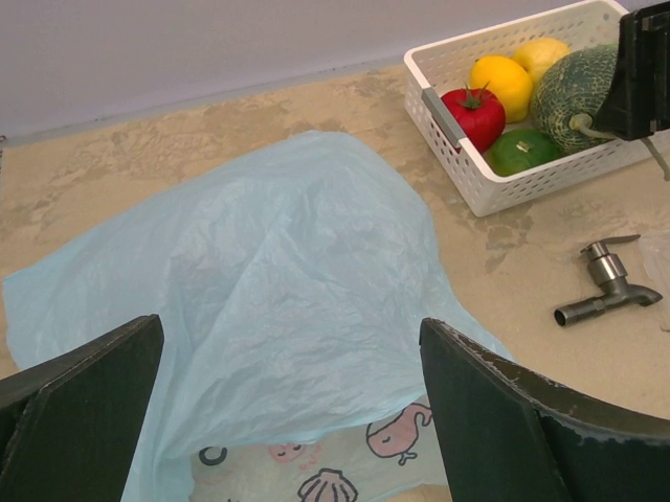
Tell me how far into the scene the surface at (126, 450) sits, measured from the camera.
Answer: 11.8 centimetres
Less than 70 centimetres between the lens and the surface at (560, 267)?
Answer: yep
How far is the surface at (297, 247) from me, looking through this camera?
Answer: 29.2 centimetres
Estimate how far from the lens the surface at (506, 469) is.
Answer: 8.6 centimetres
